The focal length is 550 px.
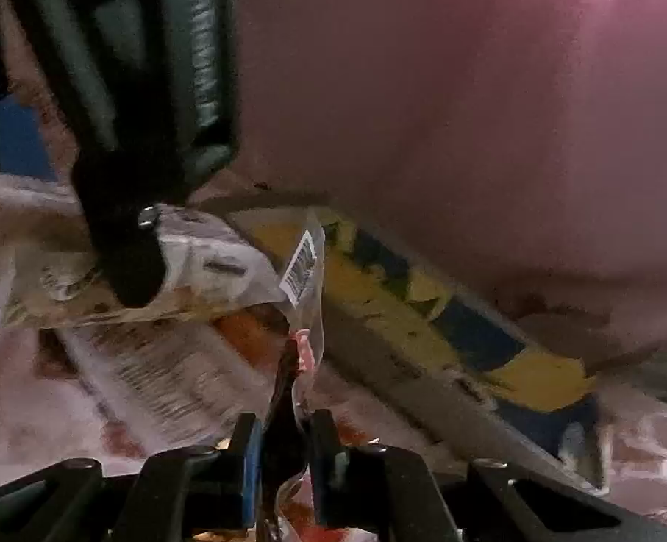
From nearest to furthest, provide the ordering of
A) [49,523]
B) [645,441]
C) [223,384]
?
[49,523]
[223,384]
[645,441]

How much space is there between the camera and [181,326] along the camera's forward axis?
11.79 inches

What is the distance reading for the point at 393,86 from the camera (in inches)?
27.36

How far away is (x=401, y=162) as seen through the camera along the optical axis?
28.36 inches

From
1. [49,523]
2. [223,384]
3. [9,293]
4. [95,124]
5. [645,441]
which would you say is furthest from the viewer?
[645,441]

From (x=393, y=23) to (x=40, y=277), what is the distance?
2.188 feet

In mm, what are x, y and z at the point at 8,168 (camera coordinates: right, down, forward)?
(-94, -31, 139)

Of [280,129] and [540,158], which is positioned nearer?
[540,158]

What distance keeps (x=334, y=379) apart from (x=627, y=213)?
1.515 feet

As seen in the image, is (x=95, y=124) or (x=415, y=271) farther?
(x=415, y=271)

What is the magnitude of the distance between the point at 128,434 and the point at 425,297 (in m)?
0.402

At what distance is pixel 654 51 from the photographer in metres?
0.562

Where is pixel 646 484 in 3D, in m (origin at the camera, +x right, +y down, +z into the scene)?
(0.273, 0.178, 0.391)

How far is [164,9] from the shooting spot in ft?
0.254

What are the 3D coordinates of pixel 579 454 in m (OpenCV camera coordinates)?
(0.204, 0.147, 0.401)

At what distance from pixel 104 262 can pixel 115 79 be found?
56mm

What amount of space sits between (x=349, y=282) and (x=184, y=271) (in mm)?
345

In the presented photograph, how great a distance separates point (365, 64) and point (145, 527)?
2.309ft

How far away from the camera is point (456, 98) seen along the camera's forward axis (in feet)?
2.194

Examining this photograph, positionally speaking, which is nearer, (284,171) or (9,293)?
(9,293)

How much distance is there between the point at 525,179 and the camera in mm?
650

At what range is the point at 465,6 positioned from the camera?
2.131 feet

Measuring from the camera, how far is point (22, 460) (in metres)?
0.176
